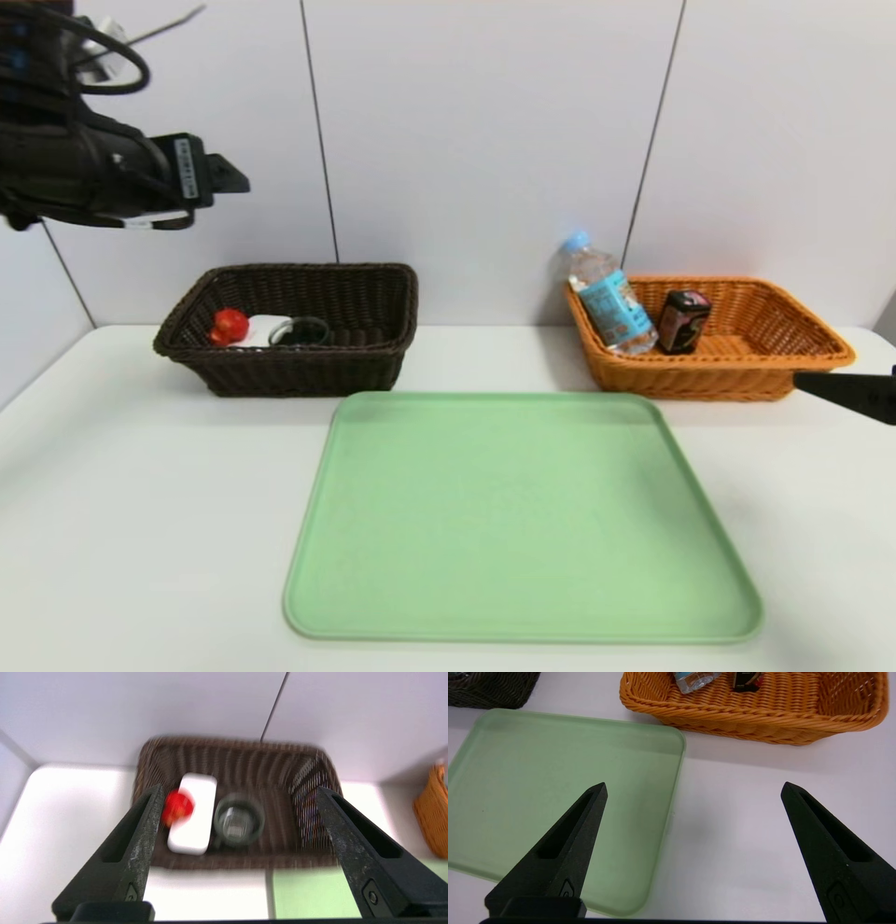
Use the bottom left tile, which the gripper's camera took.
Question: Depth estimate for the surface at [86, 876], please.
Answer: 6.9 cm

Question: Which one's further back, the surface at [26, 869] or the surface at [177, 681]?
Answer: the surface at [26, 869]

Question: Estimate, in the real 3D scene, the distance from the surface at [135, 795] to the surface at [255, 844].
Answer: 20.9 cm

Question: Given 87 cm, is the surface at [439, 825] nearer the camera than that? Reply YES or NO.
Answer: YES

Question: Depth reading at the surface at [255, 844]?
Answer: 38.7 cm

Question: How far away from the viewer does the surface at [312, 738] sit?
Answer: 36.3 cm

